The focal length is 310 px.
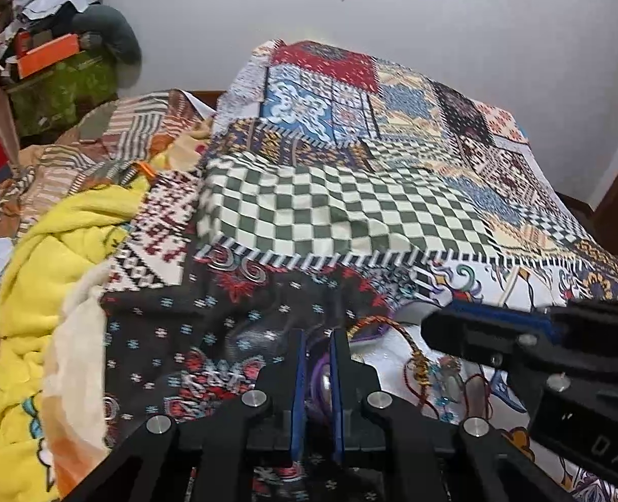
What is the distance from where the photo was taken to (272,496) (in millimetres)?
116

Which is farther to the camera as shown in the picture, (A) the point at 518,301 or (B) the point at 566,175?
(B) the point at 566,175

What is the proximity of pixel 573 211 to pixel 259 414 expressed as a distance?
2456 mm

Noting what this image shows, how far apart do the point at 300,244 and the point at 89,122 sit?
36.88 inches

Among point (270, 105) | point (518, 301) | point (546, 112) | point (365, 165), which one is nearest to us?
point (518, 301)

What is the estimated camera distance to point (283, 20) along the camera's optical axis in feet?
3.574

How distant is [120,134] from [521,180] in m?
0.990

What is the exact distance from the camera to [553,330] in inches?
3.58

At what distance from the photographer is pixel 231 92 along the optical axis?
1.695ft

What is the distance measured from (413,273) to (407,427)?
0.166m

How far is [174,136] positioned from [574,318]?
872 mm

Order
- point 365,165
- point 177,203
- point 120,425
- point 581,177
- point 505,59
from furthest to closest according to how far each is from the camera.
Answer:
point 581,177 > point 505,59 > point 365,165 > point 177,203 > point 120,425

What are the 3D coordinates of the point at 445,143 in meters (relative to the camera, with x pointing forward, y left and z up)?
(0.552, -0.269, 0.216)

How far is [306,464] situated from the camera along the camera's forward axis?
132 mm

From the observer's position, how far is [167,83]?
1.292m

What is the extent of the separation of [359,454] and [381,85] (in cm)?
70.8

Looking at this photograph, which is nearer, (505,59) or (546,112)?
(505,59)

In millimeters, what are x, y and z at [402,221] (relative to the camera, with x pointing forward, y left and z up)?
(241, -75, 24)

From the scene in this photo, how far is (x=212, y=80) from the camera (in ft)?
4.278

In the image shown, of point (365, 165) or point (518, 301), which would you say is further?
point (365, 165)

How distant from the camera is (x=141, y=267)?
0.203 meters

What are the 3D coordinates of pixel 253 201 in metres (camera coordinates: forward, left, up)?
(0.245, 0.044, 0.040)

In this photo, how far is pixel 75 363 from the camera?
0.566 feet
